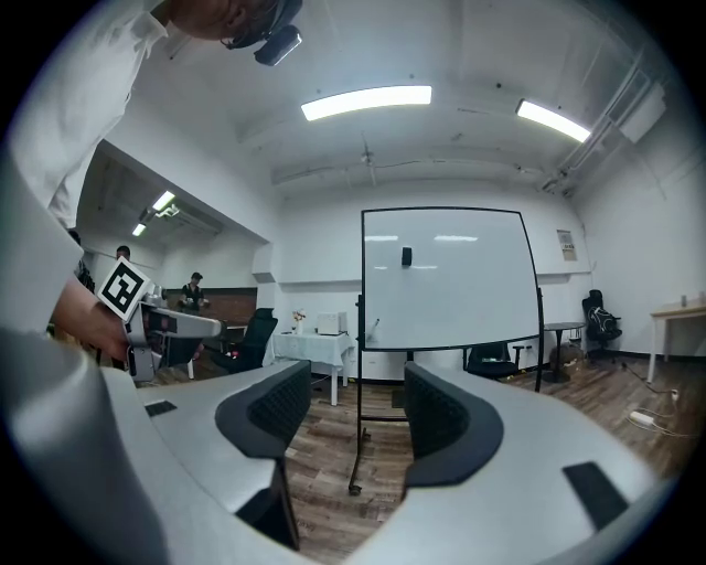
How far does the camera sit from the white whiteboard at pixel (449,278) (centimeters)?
roughly 94.1 cm
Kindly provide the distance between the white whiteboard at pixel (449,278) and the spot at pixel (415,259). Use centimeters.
roughly 24.0 cm
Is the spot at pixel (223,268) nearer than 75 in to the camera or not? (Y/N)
N
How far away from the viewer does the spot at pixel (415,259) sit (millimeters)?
roughly 993 mm
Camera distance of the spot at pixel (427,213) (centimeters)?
roughly 103.9 cm
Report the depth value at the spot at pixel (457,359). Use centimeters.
roughly 194.3 cm
